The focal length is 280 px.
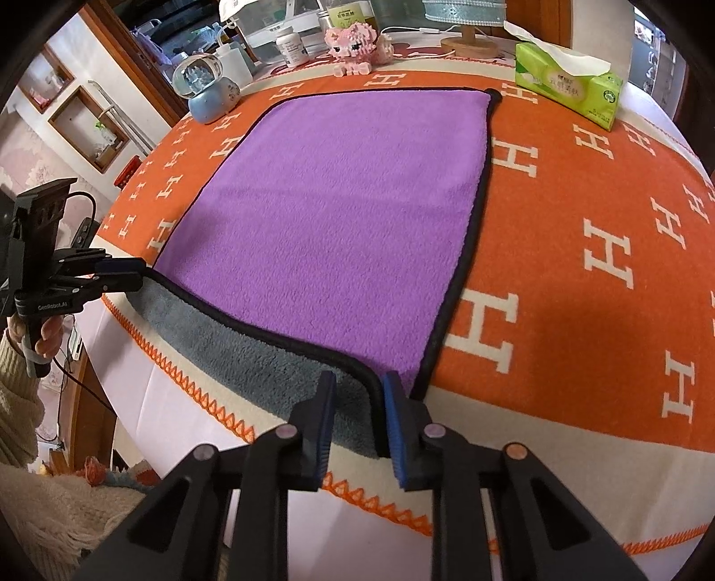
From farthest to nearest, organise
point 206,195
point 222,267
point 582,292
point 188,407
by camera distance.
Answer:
point 206,195
point 222,267
point 188,407
point 582,292

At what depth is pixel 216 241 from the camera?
21.6 cm

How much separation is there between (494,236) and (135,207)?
539 millimetres

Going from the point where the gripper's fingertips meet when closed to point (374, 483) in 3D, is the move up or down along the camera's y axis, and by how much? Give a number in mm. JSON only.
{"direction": "down", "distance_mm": 56}

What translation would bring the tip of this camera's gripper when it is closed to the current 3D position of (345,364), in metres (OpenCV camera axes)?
(-0.008, -0.009, 0.004)

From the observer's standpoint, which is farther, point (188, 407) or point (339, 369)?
point (188, 407)

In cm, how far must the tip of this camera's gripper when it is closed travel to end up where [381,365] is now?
1.8

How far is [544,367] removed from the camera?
0.12 metres

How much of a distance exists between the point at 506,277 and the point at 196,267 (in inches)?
9.51

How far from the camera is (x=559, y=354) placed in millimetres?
120

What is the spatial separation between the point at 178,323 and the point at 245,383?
86 mm

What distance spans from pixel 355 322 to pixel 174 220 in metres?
0.27

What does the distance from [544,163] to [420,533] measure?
0.27 meters

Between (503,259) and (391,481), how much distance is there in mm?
141

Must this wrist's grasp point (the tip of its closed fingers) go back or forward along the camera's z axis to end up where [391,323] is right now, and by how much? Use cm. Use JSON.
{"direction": "forward", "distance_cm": 2.0}

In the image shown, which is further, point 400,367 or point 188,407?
point 188,407

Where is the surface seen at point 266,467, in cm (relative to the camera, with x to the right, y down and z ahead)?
(-2.4, 4.2, 6.1)

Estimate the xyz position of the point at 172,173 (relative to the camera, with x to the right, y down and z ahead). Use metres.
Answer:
(-0.308, -0.223, 0.335)

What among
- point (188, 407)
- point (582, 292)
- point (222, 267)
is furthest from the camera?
point (222, 267)

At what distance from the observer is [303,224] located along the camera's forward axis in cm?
19.2

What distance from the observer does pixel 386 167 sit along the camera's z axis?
19.2 centimetres

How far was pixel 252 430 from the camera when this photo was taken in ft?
0.49

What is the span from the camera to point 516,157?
17.2cm

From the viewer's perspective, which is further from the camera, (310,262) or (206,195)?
(206,195)

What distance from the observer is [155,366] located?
7.63 inches

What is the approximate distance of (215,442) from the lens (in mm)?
154

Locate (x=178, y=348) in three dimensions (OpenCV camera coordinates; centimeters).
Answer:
(-14.0, 3.2, 17.9)
